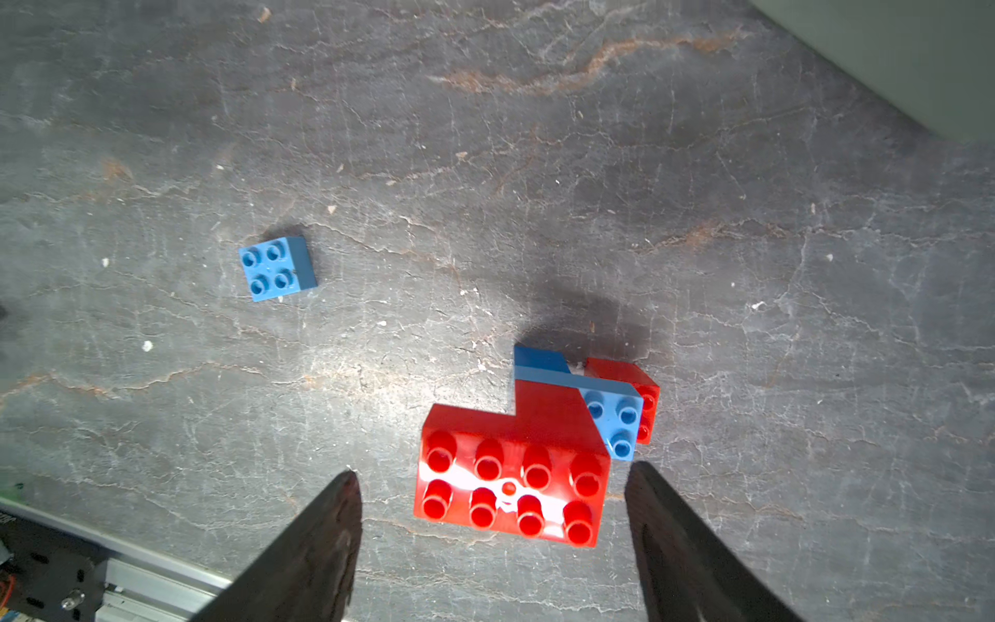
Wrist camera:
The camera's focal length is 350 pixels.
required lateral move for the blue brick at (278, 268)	left
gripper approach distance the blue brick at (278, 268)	14 centimetres
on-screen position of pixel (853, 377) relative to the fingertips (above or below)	above
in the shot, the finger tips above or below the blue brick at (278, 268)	below
